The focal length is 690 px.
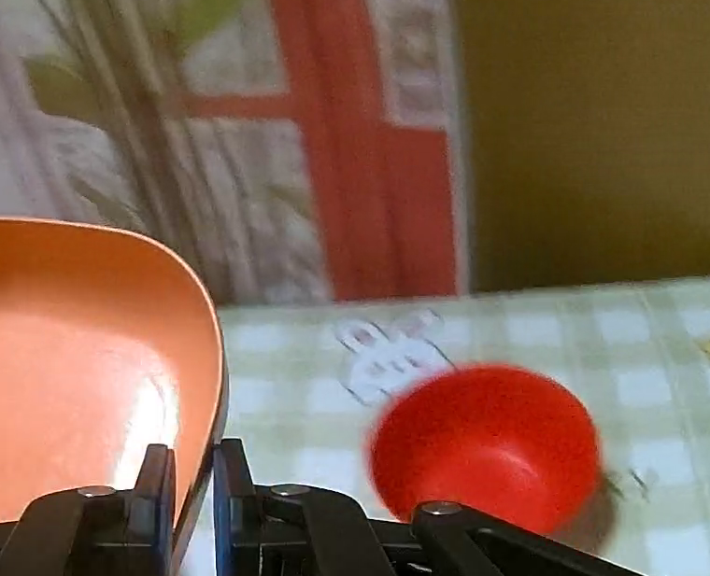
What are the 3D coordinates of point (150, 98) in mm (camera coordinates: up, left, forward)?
(135, 141, 469)

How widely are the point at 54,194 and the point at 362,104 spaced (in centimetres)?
26.2

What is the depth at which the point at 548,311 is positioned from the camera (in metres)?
0.50

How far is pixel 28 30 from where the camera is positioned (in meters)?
0.43

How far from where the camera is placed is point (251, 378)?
0.47m

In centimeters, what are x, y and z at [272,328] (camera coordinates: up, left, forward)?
(-3.0, 6.1, 52.0)

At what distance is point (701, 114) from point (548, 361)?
0.23 m

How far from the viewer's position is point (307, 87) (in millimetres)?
463

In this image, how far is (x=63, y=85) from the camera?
46.2 cm

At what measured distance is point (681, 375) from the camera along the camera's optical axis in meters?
0.43

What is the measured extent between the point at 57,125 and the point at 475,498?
391 millimetres

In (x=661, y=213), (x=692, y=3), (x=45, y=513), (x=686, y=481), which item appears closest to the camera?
(x=45, y=513)

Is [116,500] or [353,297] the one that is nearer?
[116,500]

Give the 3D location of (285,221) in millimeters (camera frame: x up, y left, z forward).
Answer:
(50, 53, 532)

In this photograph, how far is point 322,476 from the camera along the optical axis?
39.9 cm

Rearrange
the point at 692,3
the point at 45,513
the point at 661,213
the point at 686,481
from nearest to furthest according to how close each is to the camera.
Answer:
the point at 45,513, the point at 686,481, the point at 692,3, the point at 661,213

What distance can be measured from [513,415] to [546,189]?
0.766 feet

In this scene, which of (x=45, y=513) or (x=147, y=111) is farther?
(x=147, y=111)

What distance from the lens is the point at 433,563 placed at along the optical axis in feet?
0.27

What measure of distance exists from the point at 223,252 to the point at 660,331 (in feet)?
1.13

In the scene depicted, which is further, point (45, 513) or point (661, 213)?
point (661, 213)

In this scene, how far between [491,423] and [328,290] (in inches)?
8.59

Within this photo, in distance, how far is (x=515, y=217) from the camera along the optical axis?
56.8 cm
